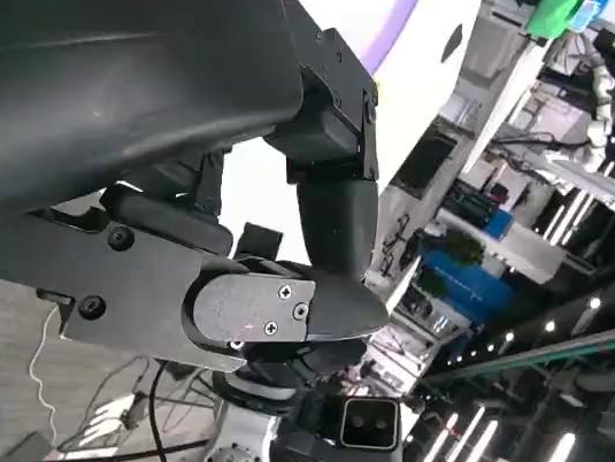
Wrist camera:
Prompt: Checking: how far is the surface at (478, 268) from my camera right now?
Response: Approximately 5.48 m.

Prompt: Range to the surface at (327, 6)?
Response: That's 0.30 m.

Prompt: camera to the surface at (567, 145) longer than camera to the surface at (598, 297)? Yes or no?
Response: no

Prompt: How far does the camera sit from the surface at (127, 441)?
Response: About 2.19 m.

Prompt: Give me the depth of the surface at (447, 225).
Response: 5.53 m.

Prompt: Based on this photo, what's the distance between the surface at (447, 225) and the surface at (461, 353)?
Response: Around 1.66 m, point to point.

Prompt: Range to the surface at (461, 353)?
Response: Its depth is about 5.72 m.

